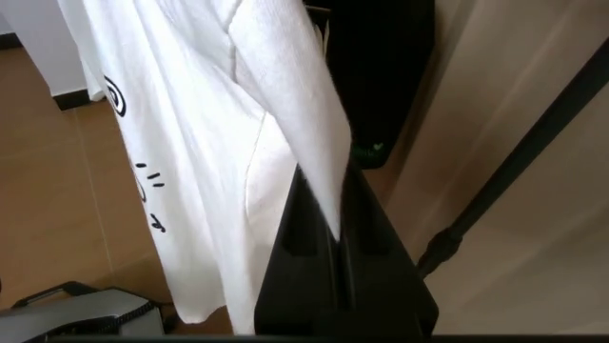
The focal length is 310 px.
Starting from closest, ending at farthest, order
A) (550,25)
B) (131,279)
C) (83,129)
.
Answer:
(550,25) < (131,279) < (83,129)

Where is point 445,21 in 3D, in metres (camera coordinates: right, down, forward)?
(0.231, -0.246, 0.491)

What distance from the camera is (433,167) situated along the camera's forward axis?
65.0cm

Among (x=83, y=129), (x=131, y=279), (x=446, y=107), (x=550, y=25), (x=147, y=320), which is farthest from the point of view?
(x=83, y=129)

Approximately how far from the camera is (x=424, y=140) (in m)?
0.63

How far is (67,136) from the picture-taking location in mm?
1504

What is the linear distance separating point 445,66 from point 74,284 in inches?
42.62

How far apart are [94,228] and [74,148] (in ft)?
1.68

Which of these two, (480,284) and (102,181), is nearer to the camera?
(480,284)

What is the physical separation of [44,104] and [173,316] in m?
1.54

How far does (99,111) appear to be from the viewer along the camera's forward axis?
1637 millimetres

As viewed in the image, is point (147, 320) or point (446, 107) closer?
point (446, 107)

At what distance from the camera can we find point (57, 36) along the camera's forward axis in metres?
1.43

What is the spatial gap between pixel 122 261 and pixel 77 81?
42.25 inches

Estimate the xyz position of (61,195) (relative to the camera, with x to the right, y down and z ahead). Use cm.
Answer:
(-103.8, 10.0, 128.1)

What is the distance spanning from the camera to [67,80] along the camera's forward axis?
1562mm

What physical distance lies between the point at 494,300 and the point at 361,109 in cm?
55.2

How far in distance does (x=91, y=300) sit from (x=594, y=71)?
1069 millimetres

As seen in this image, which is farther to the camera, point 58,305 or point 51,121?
point 51,121

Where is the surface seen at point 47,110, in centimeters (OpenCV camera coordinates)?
(-138.2, -33.0, 160.6)

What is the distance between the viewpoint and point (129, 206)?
1.28 metres

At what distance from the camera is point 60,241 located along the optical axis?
1.15 m

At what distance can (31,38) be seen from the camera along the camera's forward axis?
1.38 meters
